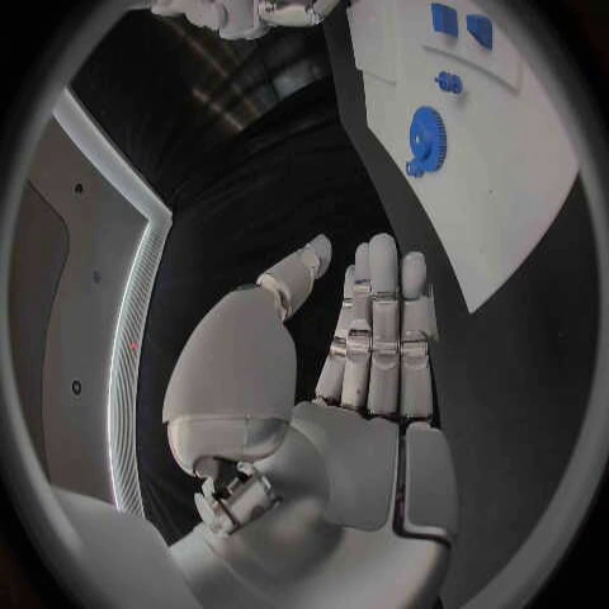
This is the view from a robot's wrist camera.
How far into the scene is pixel column 165, row 182, counting from the camera? Round it. -> 109 centimeters
How far into the scene is pixel column 250, row 116, counting from the camera? Round it. -> 98 centimeters
How far into the scene is pixel column 152, row 268, counting from the camera? Round it. -> 119 centimeters
How far into the scene is pixel column 241, row 151, counting from the camera? Round it. -> 117 centimeters
How far into the scene is pixel column 437, row 151, counting from the camera? Round it. -> 12 centimeters
How far into the scene is pixel column 220, row 146, counting from the camera? Round it. -> 108 centimeters
